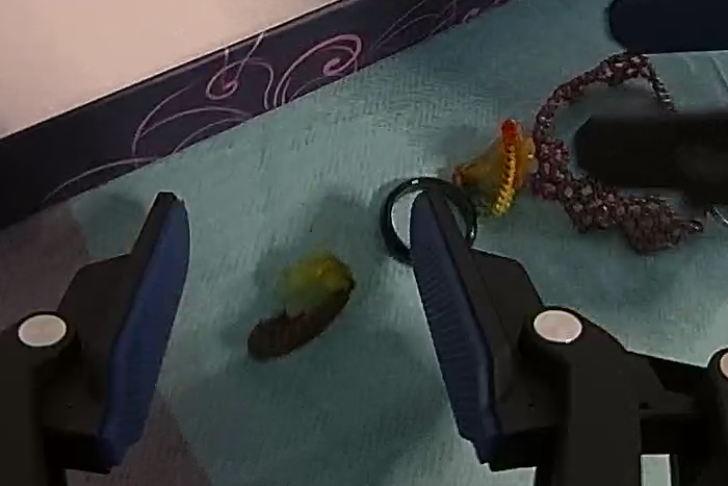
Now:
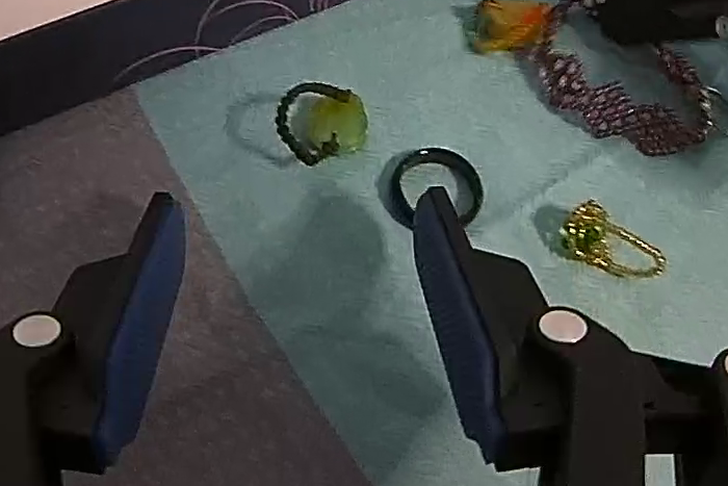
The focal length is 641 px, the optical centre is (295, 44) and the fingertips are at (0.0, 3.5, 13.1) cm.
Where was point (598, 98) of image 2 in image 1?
[584, 189]
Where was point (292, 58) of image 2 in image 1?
[245, 162]
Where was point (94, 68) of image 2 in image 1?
[25, 188]
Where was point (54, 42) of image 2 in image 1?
out of view
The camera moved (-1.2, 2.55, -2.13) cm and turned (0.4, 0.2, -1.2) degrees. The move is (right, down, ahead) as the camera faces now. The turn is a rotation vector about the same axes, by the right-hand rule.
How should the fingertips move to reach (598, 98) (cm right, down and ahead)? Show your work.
Same point in image 1: (584, 189)
Lens distortion: too large to triangulate
Depth ≈ 16.3 cm
Right of the camera ≈ 8.4 cm
Down from the camera ≈ 1.5 cm
Offset = (right, down, depth) − fingertips = (8.4, 1.5, 16.3) − (0.0, 3.5, 13.1) = (8.4, -2.0, 3.2) cm
If I closed now, would that point be between the fingertips? no
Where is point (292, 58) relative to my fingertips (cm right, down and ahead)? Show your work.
Same point in image 1: (245, 162)
Lens distortion: small
With the camera's turn undone = (245, 162) rotated by (-0.4, -0.2, 1.2) degrees = (240, 166)
Shift in y = 166 − 58 = 108 px
Pixels from centre = 166 − 44 = 122 px
Depth = (focal length × move down − pixels from centre × move ahead) / shift = (641 × 2.55 − 122 × (-2.13)) / 108 = (1634.55 − (-259.86)) / 108 = 1894.41 / 108 = 17.5 cm
Right of the camera = (x − centre x) × depth / focal length = (292 − 295) × 17.5 / 641 = -0.1 cm
Down from the camera = (y − centre y) × depth / focal length = (58 − 44) × 17.5 / 641 = 0.4 cm
Offset = (right, down, depth) − fingertips = (-0.1, 0.4, 17.5) − (0.0, 3.5, 13.1) = (-0.1, -3.1, 4.4) cm
If I closed now, would that point be between the fingertips? no
